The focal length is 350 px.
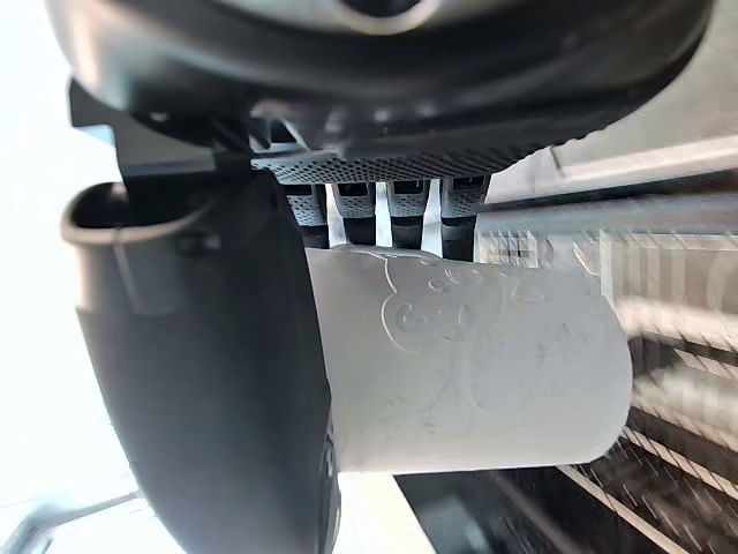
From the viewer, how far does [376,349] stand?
0.086 m

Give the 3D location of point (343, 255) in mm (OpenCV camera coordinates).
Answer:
(-9, -7, 93)

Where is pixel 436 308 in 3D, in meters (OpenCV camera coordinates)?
(0.016, 0.007, 0.092)

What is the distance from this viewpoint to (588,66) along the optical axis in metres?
0.044

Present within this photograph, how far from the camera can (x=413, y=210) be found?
13.5 cm

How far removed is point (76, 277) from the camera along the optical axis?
0.138ft

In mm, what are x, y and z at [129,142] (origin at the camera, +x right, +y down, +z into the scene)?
(-33, -19, 46)

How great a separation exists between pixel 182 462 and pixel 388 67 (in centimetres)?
6.0

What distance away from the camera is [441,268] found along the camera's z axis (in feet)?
0.320

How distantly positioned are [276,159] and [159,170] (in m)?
0.028

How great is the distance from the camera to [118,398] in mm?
47

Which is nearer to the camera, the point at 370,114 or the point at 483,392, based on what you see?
the point at 370,114

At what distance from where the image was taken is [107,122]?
47mm

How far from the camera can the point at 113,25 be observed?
4.0 centimetres

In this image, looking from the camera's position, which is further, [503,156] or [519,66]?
[503,156]

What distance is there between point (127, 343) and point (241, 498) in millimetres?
29

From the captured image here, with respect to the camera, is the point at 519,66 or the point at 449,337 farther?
the point at 449,337

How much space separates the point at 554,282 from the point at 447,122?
7.3 cm

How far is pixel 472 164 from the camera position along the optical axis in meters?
0.077

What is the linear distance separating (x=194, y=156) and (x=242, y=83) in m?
0.011

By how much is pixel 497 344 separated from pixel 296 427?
0.058 m
